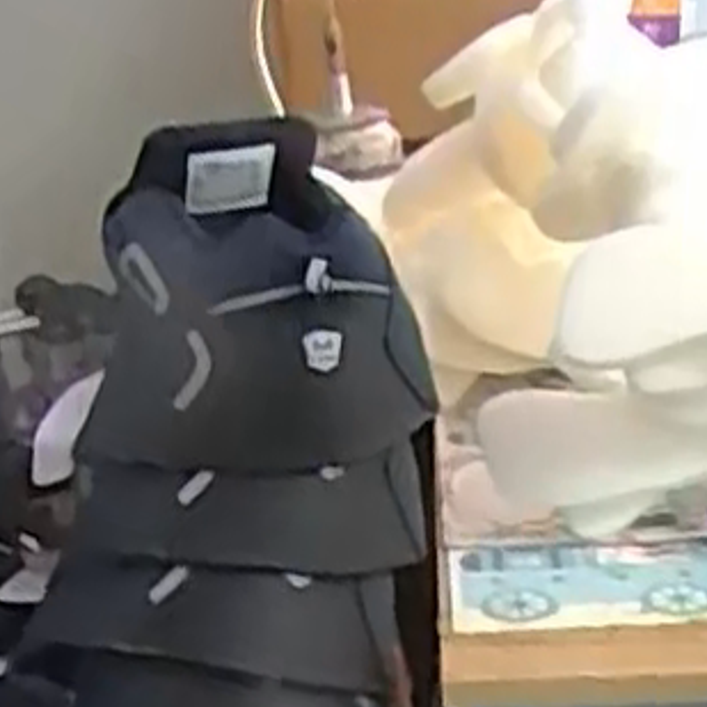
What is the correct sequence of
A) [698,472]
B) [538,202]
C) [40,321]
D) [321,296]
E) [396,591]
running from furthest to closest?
[40,321], [538,202], [698,472], [396,591], [321,296]

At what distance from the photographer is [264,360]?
73.5 centimetres

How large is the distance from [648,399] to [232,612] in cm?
27.1

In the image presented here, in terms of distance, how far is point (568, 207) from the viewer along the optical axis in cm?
103.0

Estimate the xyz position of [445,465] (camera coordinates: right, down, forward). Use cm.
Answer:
(5.9, 7.3, 102.0)

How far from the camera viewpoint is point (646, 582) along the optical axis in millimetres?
852

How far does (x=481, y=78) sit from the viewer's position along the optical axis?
108.6cm

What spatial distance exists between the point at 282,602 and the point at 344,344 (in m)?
0.125

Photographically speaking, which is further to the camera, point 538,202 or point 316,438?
point 538,202

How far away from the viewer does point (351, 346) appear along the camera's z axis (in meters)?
0.743

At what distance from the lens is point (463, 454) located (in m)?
1.029

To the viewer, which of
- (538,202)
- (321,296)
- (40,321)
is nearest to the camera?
(321,296)

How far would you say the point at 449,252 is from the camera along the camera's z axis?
3.784ft

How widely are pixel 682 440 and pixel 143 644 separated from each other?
1.060ft

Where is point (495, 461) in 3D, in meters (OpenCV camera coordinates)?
(0.090, 0.068, 0.996)

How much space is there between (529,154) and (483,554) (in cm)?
28.4

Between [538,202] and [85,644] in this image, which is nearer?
[85,644]

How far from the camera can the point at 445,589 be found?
834 mm

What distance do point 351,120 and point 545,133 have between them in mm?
406

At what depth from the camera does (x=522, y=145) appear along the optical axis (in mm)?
1021

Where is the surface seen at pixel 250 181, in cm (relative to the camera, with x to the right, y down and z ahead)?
(-5.0, -8.4, 79.1)

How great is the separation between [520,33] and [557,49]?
0.038 m

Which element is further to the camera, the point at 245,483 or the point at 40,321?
the point at 40,321
